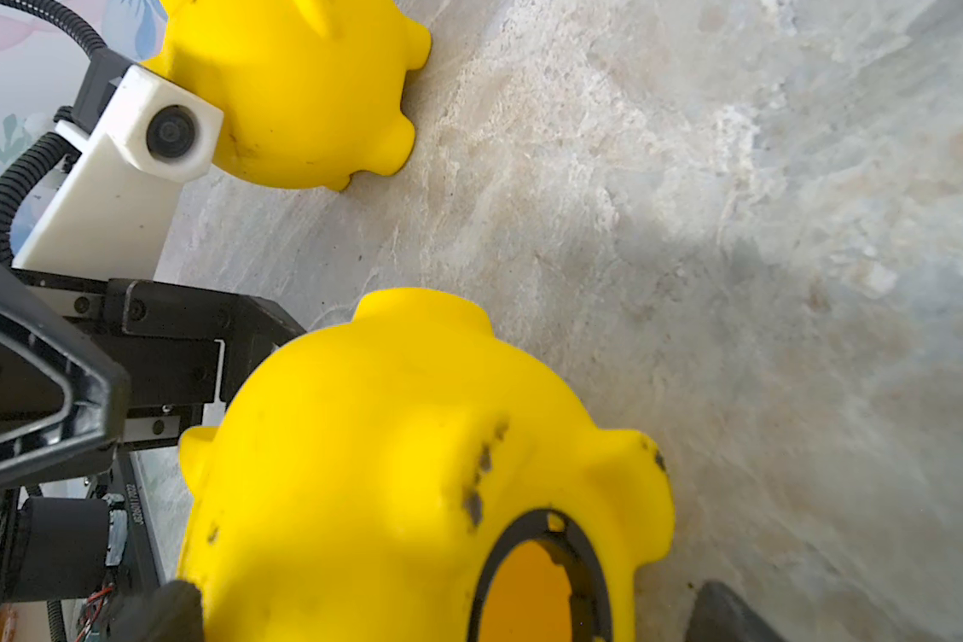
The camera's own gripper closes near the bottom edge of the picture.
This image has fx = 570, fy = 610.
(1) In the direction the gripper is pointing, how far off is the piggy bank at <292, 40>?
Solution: Approx. 17.4 cm.
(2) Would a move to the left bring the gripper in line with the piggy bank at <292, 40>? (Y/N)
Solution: Y.
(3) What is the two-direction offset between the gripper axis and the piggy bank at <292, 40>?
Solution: Left by 6.4 cm and up by 6.8 cm.
